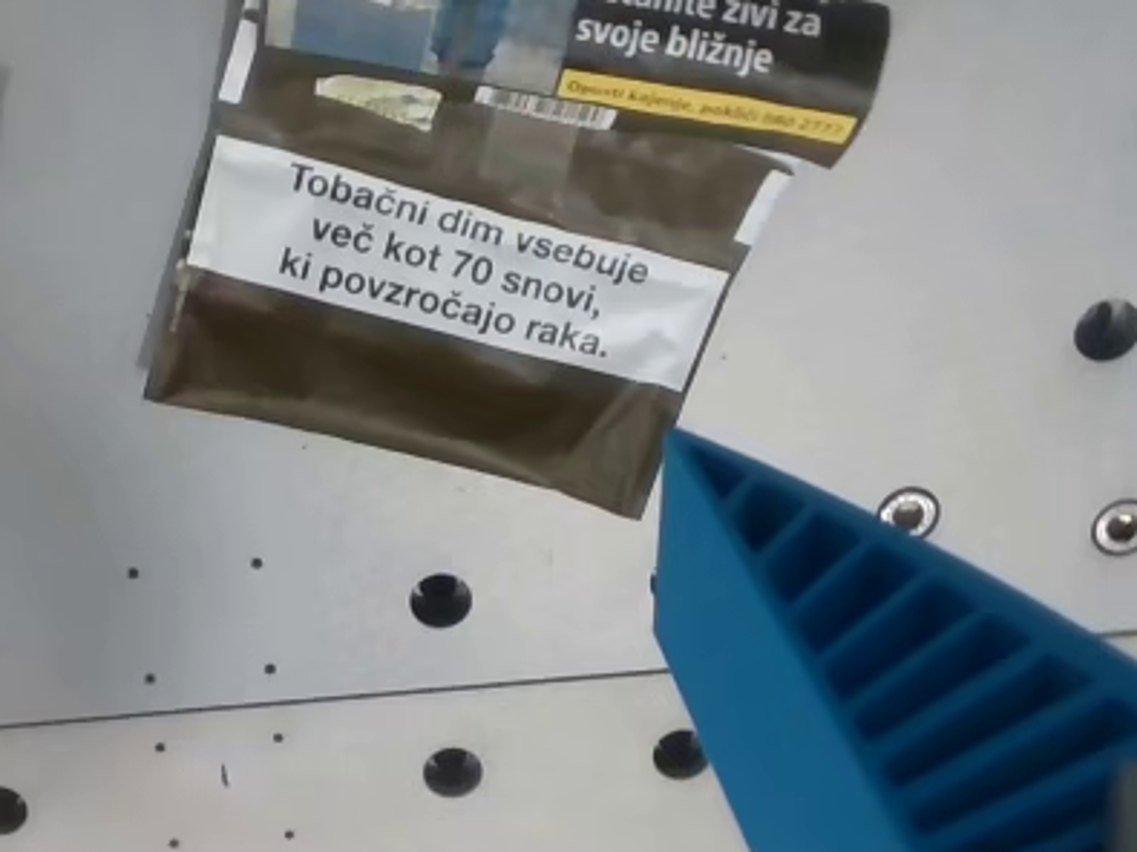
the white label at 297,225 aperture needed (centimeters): 3
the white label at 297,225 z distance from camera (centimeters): 45
